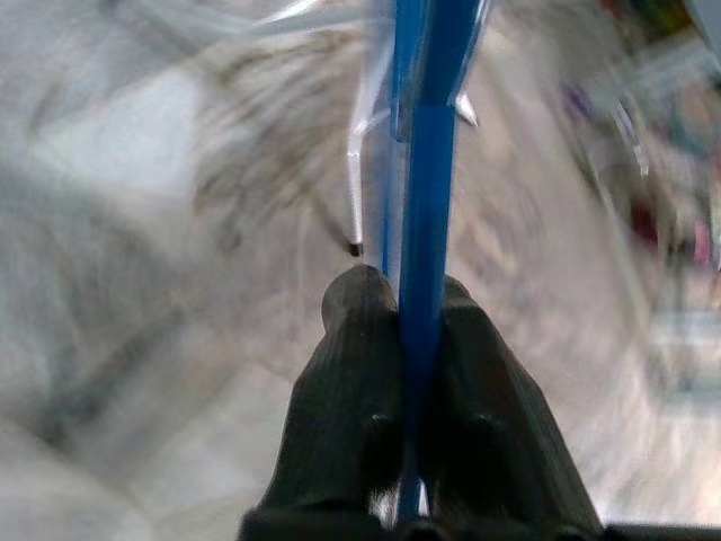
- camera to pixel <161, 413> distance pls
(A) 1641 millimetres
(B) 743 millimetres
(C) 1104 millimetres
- B
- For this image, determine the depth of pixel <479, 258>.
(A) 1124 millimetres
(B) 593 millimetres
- A
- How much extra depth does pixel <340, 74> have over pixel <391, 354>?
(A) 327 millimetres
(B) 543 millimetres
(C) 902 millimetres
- C
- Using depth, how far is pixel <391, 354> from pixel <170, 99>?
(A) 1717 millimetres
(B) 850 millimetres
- B
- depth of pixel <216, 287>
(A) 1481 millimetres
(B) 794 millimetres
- B
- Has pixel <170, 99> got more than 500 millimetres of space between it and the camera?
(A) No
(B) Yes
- B
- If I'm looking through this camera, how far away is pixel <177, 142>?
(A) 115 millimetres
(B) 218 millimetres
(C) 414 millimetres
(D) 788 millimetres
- D
